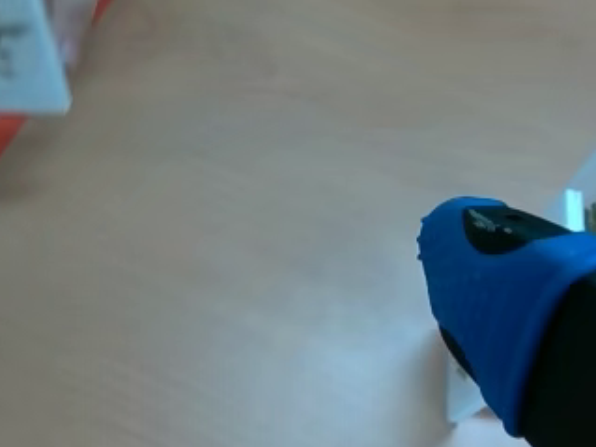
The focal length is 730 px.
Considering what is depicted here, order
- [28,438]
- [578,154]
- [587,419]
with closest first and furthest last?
[587,419] < [28,438] < [578,154]

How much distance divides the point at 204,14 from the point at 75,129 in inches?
4.73

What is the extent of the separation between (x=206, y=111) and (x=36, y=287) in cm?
14.4

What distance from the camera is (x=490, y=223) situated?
0.10m

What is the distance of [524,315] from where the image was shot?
96 mm

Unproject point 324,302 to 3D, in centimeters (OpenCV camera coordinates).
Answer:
(1.2, 4.0, 37.8)

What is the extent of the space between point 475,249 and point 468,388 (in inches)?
9.84

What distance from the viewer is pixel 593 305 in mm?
86

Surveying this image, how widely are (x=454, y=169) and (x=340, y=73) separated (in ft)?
0.30

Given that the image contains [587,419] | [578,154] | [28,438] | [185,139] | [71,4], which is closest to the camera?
[587,419]

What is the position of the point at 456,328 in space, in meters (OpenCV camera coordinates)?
(0.023, 0.015, 0.110)

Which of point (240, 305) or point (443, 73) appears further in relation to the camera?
point (443, 73)

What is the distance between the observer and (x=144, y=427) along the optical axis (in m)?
0.33

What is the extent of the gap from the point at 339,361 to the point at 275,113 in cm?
15.3

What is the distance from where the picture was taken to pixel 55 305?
0.35 m

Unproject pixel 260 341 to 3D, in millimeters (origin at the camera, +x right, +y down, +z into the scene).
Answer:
(-19, 58, 363)

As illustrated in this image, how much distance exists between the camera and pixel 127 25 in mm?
453

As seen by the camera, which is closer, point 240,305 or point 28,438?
point 28,438

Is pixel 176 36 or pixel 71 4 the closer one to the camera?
pixel 71 4

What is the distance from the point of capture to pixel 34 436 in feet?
1.06

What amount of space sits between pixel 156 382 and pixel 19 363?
2.61 inches

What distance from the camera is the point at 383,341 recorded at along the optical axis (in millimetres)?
372

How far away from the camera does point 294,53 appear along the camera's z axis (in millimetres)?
458
